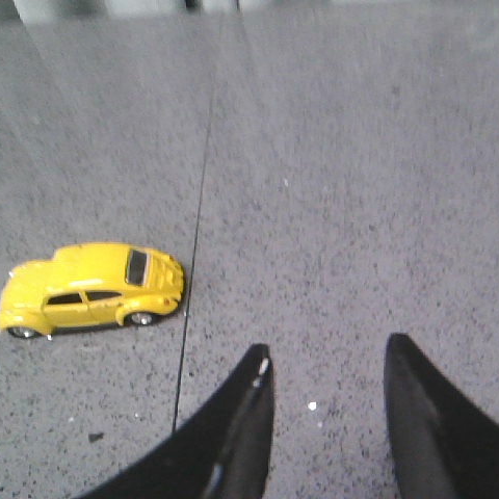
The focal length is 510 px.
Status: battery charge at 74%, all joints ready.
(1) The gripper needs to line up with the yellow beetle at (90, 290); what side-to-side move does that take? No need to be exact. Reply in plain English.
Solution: It comes to 136 mm left.
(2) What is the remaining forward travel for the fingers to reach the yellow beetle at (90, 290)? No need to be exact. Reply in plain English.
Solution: 163 mm or so.
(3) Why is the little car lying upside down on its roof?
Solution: It isn't; it's upright on its wheels.
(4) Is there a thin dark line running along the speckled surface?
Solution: Yes, there is.
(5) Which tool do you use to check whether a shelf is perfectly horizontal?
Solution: A spirit level.
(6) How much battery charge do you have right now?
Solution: My battery charge is at 74%.
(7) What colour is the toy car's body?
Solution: Yellow.
